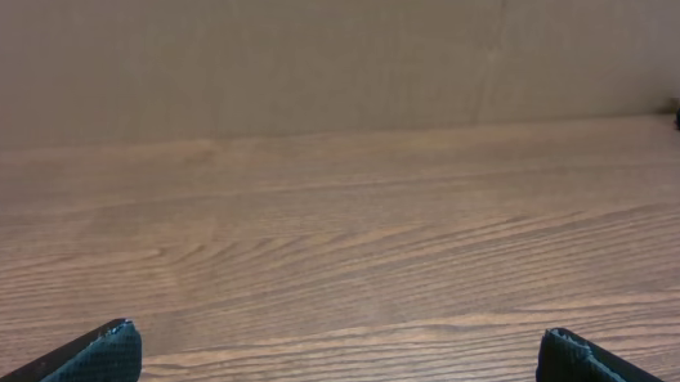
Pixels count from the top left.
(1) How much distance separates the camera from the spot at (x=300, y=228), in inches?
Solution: 16.4 inches
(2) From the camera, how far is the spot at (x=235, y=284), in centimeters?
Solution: 34.8 centimeters
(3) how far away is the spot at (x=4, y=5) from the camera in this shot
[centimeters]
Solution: 46.7 centimeters
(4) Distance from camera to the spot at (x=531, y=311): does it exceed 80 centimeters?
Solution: nope
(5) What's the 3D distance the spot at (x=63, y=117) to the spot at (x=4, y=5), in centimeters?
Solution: 13.7 centimeters
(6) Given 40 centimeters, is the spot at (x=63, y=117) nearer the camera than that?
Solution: nope
